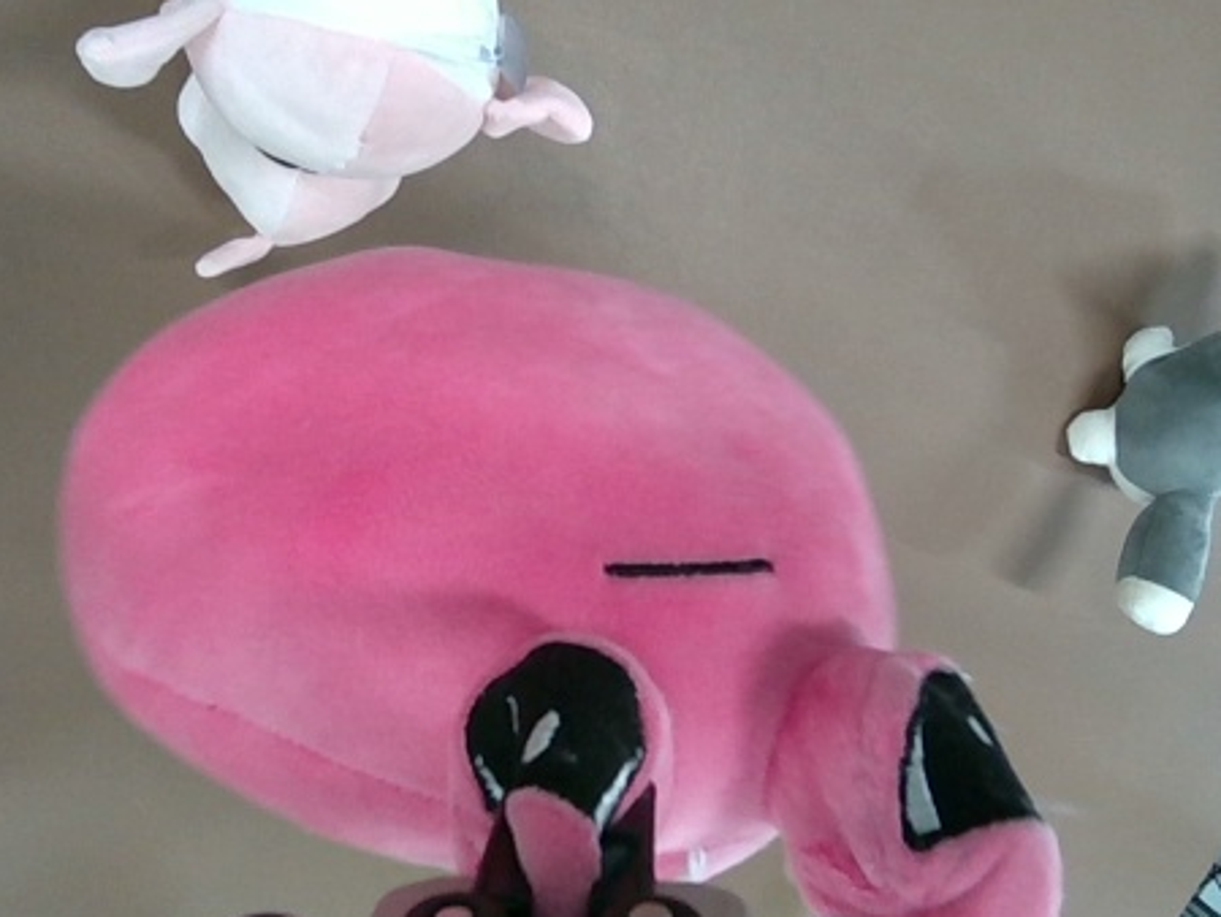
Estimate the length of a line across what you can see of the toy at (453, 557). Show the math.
Actual span ≈ 16.1 cm
Edge pixels: (66, 470), (958, 672)
Span in pixels = √((958 - 66)² + (672 - 470)²) = 915 px
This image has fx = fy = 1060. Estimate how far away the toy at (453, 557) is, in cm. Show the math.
Depth = focal length × actual span / span in pixels = 1060 × 16.1 / 915 = 18.7 cm
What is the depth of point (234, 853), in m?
0.585
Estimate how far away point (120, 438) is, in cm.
18.8
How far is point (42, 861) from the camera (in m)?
0.540
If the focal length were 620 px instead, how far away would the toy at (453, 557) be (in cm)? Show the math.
Depth = focal length × actual span / span in pixels = 620 × 16.1 / 915 = 10.9 cm
